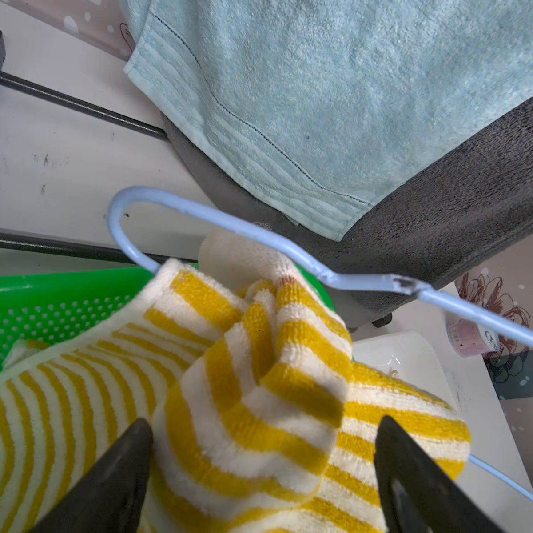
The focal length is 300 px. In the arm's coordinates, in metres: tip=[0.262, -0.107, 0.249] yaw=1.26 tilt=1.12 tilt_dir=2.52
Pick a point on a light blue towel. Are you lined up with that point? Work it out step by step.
Light blue towel: pixel (321, 95)
Spot straight below the gripper: (262, 430)
Error right in the picture ≈ 0.066 m
Error up in the picture ≈ 0.245 m
Picture right, in the arm's axes = (cos(yaw), sin(yaw)) = (cos(1.26), sin(1.26)) = (0.306, 0.952)
Picture up, in the arm's axes = (-sin(yaw), cos(yaw)) = (-0.952, 0.306)
Move = error right × picture right + error up × picture up = 0.066 × (0.306, 0.952) + 0.245 × (-0.952, 0.306) = (-0.213, 0.138) m
Target = tip + move = (0.262, -0.107) + (-0.213, 0.138) = (0.049, 0.031) m
Distance to move = √((-0.213)² + 0.138²) = 0.254 m
Lined up (within 0.02 m)? 0.254 ≥ 0.02, so no
